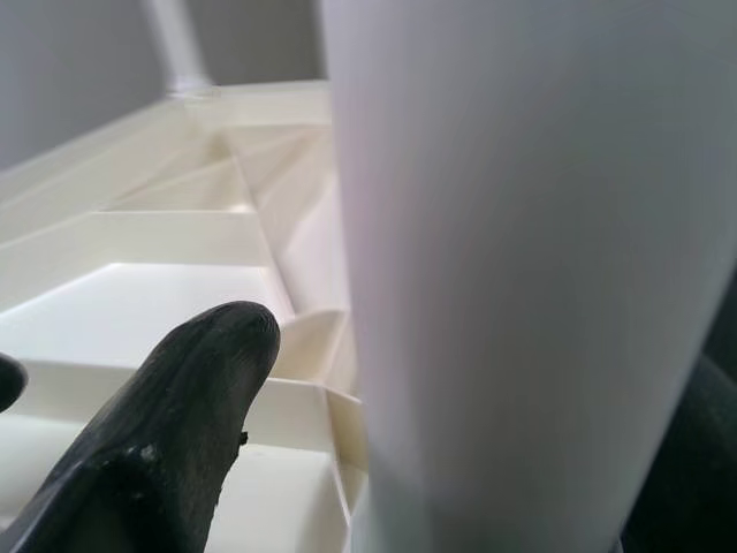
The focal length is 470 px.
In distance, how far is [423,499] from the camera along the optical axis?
0.070 m

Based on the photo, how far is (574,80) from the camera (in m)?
0.047

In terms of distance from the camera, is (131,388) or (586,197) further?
(131,388)

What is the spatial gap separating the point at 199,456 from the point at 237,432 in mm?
15

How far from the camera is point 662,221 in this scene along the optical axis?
0.051 meters

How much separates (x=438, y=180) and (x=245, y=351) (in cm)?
4.5

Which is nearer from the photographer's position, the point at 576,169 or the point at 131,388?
the point at 576,169

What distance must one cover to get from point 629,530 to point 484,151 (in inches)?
2.16

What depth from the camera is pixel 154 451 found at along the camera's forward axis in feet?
0.187

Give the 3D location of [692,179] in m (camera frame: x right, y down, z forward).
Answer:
(0.035, -0.010, 0.050)

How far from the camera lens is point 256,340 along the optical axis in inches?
3.38

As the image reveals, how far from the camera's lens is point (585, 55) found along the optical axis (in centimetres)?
4.5

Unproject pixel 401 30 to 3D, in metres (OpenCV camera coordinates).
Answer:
(0.004, -0.026, 0.050)

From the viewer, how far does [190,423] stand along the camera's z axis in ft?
0.204

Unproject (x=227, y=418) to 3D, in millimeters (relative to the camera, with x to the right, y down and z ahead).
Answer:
(-22, 23, 72)

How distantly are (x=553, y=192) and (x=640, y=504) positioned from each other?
0.044 meters

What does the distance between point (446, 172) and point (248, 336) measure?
4.8 cm

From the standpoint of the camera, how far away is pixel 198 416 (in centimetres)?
6.4

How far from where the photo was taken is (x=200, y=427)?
0.210 feet

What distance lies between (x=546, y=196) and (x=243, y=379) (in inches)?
2.16

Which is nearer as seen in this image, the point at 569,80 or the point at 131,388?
the point at 569,80
